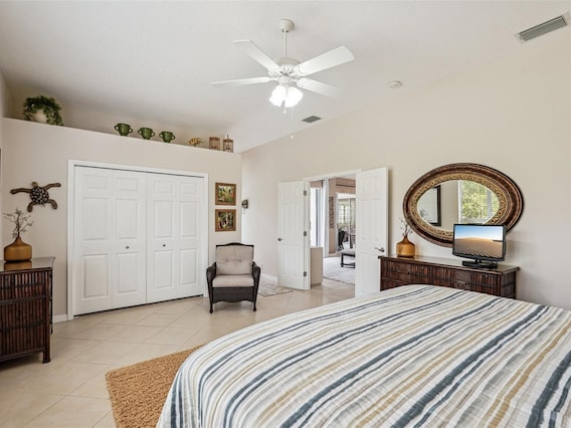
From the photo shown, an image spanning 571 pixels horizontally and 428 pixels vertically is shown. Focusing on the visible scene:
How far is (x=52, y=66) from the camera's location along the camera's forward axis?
323cm

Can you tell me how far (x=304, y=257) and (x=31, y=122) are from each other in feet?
13.8

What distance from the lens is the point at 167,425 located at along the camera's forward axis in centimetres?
124

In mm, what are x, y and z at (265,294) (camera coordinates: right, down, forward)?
(-324, 1348, 5081)

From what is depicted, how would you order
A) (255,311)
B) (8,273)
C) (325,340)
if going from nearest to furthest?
(325,340)
(8,273)
(255,311)

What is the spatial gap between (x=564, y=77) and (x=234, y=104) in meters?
3.63

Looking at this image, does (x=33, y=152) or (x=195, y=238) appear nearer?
(x=33, y=152)

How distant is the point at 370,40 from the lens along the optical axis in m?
2.78

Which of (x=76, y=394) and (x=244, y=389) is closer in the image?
(x=244, y=389)

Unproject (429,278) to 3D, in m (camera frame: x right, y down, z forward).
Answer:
(1.60, 0.72, 3.37)

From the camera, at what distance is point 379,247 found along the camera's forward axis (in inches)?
168

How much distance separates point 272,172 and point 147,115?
2541mm

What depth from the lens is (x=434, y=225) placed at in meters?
3.79

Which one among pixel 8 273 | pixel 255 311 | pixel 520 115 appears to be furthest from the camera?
pixel 255 311

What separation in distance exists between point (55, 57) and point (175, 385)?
11.1 feet

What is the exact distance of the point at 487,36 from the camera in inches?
108

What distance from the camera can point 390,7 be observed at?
234 centimetres

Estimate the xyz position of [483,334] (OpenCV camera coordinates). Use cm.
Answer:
(94, 57, 144)

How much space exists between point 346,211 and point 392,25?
8.61 meters

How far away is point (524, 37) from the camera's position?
9.10 feet

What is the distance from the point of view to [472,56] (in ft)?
10.2

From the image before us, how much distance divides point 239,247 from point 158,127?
239 cm

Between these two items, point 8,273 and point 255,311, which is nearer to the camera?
point 8,273
